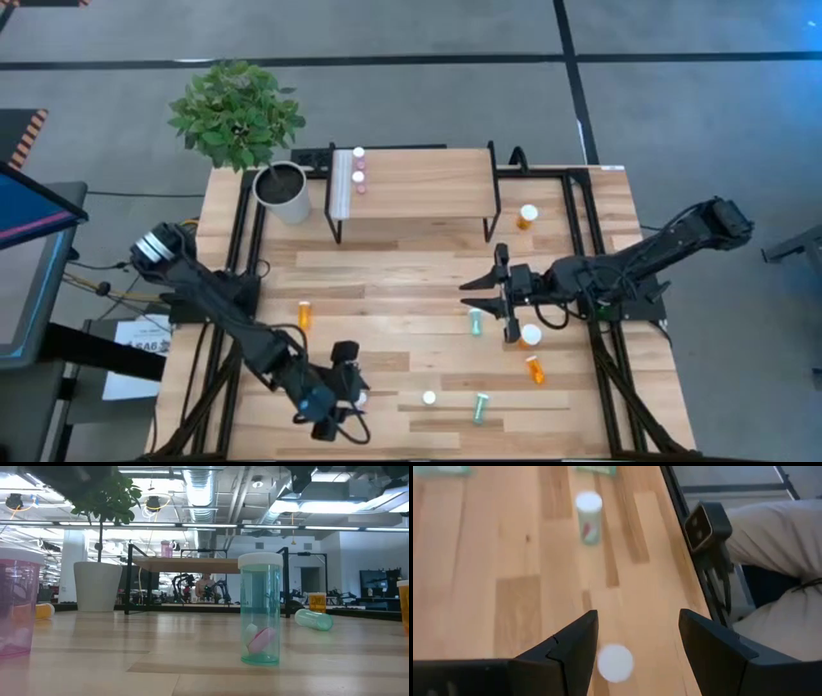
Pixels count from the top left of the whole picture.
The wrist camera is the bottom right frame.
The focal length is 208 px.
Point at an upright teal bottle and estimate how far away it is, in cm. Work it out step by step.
Location: (589, 518)
Endpoints: (578, 518), (601, 518)
Apparent size = 601 - 578 = 23 px
True size ~ 2.3 cm
Depth = focal length * true size / apparent size = 208 * 2.3 / 23 = 20.8 cm
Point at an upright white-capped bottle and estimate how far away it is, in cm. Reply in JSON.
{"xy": [615, 662], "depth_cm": 15.0}
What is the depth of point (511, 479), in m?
0.276
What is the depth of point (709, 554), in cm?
24.2
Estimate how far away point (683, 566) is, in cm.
25.7
